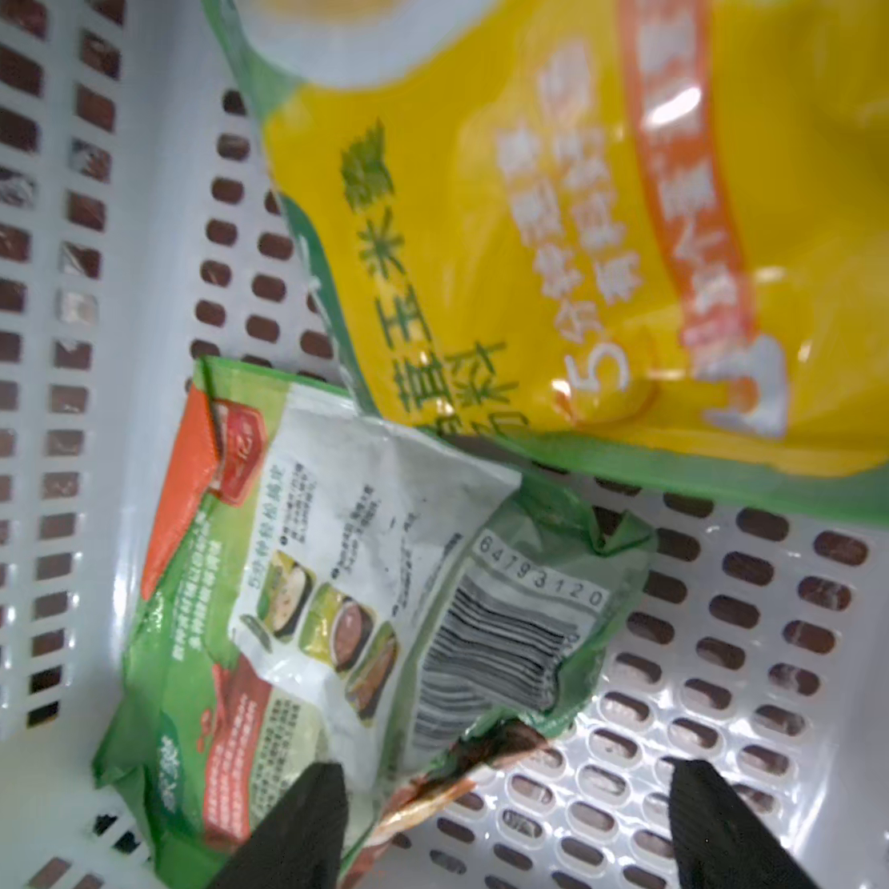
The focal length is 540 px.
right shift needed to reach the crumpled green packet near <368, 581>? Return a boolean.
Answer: false
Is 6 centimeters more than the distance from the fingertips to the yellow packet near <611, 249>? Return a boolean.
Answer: false
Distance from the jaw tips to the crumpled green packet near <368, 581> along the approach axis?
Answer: 3.1 centimeters
